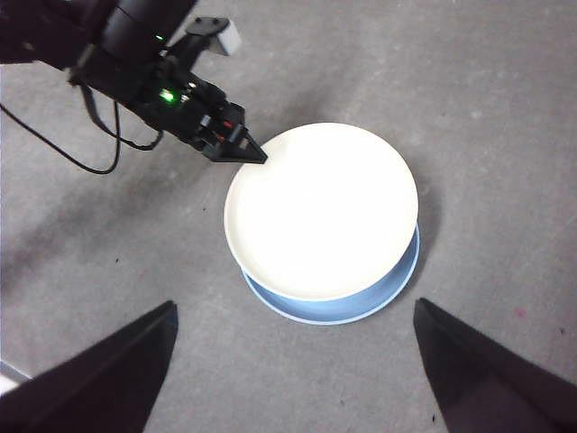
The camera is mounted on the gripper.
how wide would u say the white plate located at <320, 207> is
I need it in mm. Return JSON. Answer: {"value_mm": 202}
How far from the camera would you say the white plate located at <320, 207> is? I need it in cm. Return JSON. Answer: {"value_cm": 44.4}
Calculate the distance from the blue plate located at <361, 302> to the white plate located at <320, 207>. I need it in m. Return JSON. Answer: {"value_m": 0.109}
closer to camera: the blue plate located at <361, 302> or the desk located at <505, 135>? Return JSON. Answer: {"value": "blue plate"}
